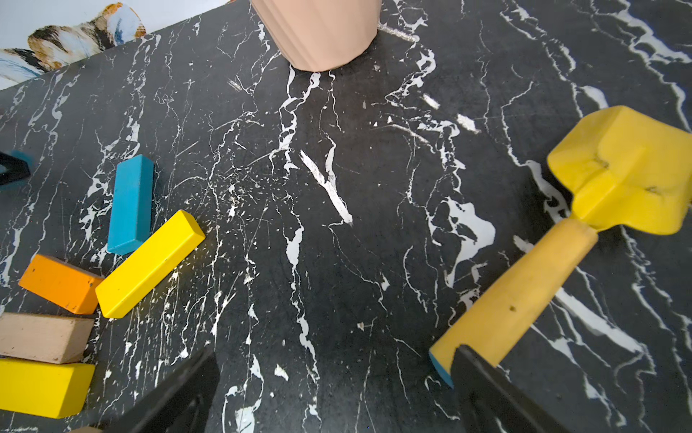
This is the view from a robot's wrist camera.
Of the spot at pixel (516, 323) and the orange block @ (59, 283), which has the smaller depth?
(1) the spot at pixel (516, 323)
(2) the orange block @ (59, 283)
Answer: 1
Is the yellow block @ (150, 262) more than 50 cm from where the picture was taken?
(1) Yes
(2) No
Answer: 2
What is the depth value of the spot at pixel (362, 298)?
(1) 30 cm
(2) 16 cm
(3) 55 cm
Answer: 2
Can you estimate how far the yellow block @ (150, 262) is from the orange block @ (59, 283)?
(1) 80 cm
(2) 19 cm
(3) 10 cm
(4) 39 cm
Answer: 3
Quick one: depth of the spot at pixel (202, 374)?
(1) 12 cm
(2) 8 cm
Answer: 2
